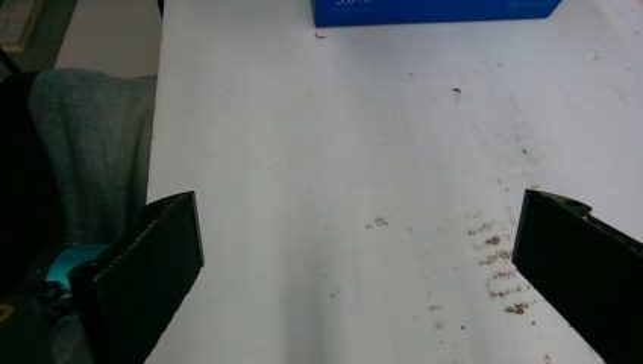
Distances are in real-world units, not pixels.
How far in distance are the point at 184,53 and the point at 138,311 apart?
11.04 inches

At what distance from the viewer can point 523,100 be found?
0.288m

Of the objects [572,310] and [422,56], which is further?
[422,56]

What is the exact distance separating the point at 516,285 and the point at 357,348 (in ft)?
0.377

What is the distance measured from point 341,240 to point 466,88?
0.588ft

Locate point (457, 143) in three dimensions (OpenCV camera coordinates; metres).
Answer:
(0.110, -0.031, 0.266)

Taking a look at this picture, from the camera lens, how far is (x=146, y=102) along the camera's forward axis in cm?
36.5

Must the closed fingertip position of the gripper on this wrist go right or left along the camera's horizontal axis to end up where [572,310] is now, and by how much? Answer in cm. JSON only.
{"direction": "right", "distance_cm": 5.0}

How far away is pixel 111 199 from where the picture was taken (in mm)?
339

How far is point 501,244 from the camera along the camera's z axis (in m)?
0.230

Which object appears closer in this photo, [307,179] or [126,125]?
[307,179]

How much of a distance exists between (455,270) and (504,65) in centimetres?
20.3

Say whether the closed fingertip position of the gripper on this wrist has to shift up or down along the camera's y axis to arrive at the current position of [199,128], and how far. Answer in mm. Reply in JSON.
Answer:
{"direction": "up", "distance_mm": 49}

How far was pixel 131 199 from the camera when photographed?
13.60 inches

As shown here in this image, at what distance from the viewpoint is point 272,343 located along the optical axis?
0.198 m

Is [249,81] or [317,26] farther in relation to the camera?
[317,26]

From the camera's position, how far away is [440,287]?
216 mm

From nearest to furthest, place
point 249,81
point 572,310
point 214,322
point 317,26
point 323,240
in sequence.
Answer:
1. point 572,310
2. point 214,322
3. point 323,240
4. point 249,81
5. point 317,26

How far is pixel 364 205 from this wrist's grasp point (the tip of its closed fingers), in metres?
0.130

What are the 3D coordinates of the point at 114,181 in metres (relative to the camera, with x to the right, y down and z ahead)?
(-0.215, 0.000, 0.341)

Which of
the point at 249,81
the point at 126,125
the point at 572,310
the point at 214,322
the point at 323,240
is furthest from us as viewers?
the point at 126,125

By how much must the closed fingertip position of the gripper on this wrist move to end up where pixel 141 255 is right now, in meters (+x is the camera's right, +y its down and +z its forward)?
(-0.047, 0.009, -0.043)

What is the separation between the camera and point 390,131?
268mm

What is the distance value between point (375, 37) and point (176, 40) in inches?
7.29

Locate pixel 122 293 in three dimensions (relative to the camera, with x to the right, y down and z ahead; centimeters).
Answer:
(-3.9, 2.2, 6.4)

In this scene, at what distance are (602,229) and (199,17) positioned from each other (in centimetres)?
34.7

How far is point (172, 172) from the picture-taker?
9.63 inches
